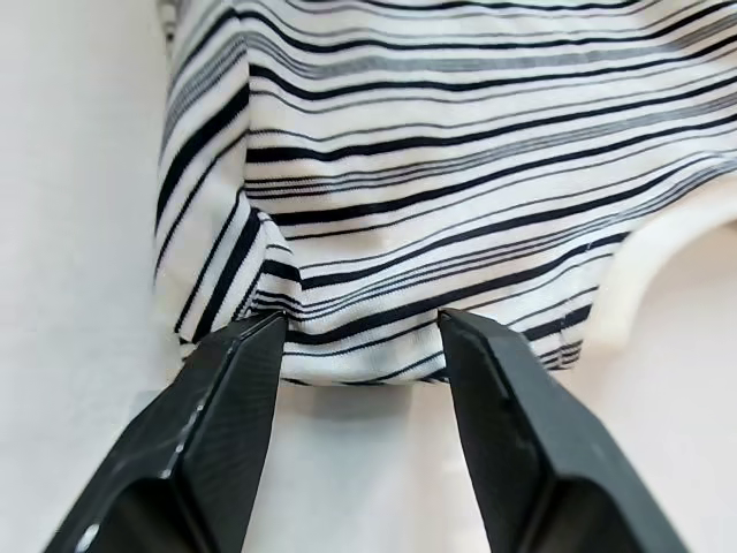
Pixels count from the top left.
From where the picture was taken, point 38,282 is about 10 cm away.
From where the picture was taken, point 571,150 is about 14 cm away.
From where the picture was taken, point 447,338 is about 9 cm away.
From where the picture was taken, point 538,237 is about 12 cm away.
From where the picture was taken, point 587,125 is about 15 cm away.
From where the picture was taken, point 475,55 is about 14 cm away.
